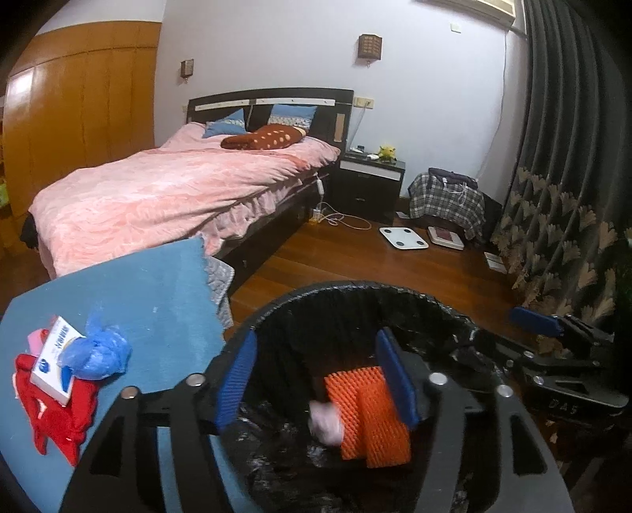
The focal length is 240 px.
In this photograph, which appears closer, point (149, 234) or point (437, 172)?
point (149, 234)

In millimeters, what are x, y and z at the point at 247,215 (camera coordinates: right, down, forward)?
(-297, -230, 996)

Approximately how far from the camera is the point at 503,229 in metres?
1.436

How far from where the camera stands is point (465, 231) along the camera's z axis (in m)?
1.661

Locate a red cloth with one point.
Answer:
(55, 414)

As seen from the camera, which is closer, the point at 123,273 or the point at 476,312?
the point at 123,273

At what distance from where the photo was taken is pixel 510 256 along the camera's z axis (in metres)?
1.322

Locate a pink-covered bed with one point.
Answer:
[166, 190]

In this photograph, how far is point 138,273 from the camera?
357 mm

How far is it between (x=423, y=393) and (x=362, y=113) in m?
2.144

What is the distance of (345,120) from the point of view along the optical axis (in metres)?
1.743

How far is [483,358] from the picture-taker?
0.782 feet

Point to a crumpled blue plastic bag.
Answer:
(97, 353)

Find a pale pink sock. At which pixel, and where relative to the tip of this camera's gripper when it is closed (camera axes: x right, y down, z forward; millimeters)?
(326,422), offset (14, 174, 149)

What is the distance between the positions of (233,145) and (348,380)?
5.204 ft

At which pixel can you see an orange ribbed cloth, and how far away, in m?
(367, 414), 0.279 m

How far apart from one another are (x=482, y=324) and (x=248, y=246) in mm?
1199

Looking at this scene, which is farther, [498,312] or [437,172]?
[437,172]

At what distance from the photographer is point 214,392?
0.064m

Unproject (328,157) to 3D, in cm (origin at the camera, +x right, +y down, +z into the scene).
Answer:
(9.0, -83.7, 169.1)

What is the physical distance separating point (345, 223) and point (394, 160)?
2.183ft

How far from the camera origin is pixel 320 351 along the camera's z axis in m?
0.347
